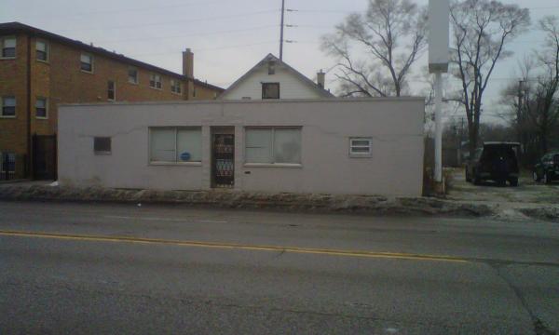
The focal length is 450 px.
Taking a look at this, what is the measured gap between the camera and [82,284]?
5.94m

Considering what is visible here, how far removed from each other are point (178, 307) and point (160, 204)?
12370mm

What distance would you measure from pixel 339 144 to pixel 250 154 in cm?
381

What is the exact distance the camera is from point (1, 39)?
83.0 ft

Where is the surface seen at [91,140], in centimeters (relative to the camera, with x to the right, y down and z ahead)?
(-864, -127, 2086)

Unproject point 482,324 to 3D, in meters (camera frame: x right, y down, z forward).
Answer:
(2.07, 1.60, 4.63)

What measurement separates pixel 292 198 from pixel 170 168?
647 cm

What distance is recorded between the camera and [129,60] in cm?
3291

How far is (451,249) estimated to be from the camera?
8352 mm

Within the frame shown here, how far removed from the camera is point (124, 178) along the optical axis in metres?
20.4

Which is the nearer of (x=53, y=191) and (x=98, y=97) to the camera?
(x=53, y=191)

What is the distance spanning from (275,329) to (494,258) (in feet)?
16.0

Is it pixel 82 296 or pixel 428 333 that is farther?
pixel 82 296

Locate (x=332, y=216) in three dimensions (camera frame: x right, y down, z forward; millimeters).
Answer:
(1612, 1498, 13875)

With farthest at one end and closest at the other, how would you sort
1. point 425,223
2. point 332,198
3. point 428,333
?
1. point 332,198
2. point 425,223
3. point 428,333

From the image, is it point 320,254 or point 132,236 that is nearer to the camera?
point 320,254

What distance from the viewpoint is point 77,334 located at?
4320 millimetres

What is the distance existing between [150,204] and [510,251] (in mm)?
12513

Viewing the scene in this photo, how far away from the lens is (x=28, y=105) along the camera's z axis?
2478 centimetres

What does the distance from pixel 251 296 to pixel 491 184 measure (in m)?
22.8

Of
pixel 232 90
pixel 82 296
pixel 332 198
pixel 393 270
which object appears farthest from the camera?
pixel 232 90

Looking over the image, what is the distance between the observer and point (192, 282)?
6016 millimetres

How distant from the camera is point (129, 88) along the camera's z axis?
111ft
